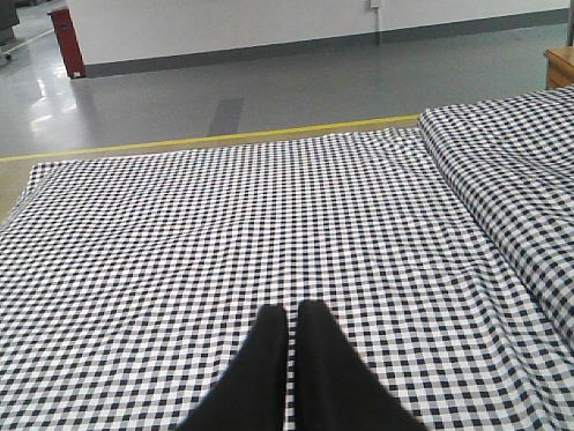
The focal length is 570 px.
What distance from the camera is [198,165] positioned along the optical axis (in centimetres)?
139.6

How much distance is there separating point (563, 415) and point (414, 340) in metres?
0.190

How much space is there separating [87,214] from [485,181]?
0.793m

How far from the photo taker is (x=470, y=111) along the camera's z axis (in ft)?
4.330

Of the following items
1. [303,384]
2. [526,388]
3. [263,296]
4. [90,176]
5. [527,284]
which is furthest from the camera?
[90,176]

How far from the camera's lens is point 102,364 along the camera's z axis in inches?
30.37

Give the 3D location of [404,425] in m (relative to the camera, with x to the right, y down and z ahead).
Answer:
(0.015, 0.028, 0.076)

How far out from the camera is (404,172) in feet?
3.983

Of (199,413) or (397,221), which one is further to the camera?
(397,221)

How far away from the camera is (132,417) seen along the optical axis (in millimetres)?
684

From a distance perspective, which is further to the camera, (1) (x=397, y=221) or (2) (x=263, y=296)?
(1) (x=397, y=221)

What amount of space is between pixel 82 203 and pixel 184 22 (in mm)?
3414

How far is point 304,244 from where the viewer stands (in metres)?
1.002

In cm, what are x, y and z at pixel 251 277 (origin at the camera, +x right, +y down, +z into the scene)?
(-5.7, 10.1, 92.6)

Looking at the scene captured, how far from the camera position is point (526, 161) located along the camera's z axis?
3.510 feet

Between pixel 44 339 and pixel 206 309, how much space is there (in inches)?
9.07

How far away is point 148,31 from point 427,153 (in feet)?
11.820

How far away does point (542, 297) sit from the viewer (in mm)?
764

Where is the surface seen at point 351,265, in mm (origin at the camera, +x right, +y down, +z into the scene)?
(105, 81, 925)

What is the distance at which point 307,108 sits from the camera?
10.560ft

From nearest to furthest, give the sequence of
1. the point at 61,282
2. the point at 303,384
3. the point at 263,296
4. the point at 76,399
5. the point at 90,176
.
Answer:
the point at 303,384, the point at 76,399, the point at 263,296, the point at 61,282, the point at 90,176

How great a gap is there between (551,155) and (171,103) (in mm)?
2931
